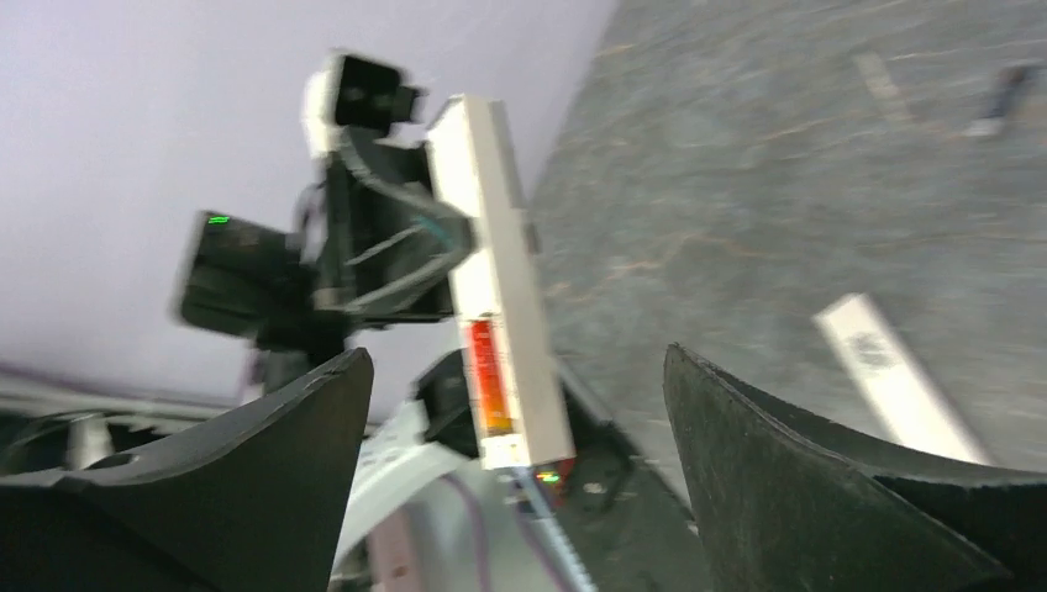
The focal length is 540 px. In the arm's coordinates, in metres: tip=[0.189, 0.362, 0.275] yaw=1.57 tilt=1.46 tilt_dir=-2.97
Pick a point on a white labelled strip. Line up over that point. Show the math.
White labelled strip: at (914, 410)
Where the gripper would land: (926, 456)
Error right in the image ≈ 0.002 m
Error up in the image ≈ 0.024 m
Image right, in the arm's axes = (cos(yaw), sin(yaw)) = (cos(1.57), sin(1.57)) = (0.001, 1.000)
Image up, in the arm's axes = (-sin(yaw), cos(yaw)) = (-1.000, 0.001)
Move = error right × image right + error up × image up = 0.002 × (0.001, 1.000) + 0.024 × (-1.000, 0.001) = (-0.024, 0.002) m
New position = tip + move = (0.189, 0.362) + (-0.024, 0.002) = (0.165, 0.364) m
Distance to move = √((-0.024)² + 0.002²) = 0.024 m
Lined up before moving (within 0.02 m)? 0.024 ≥ 0.02, so no
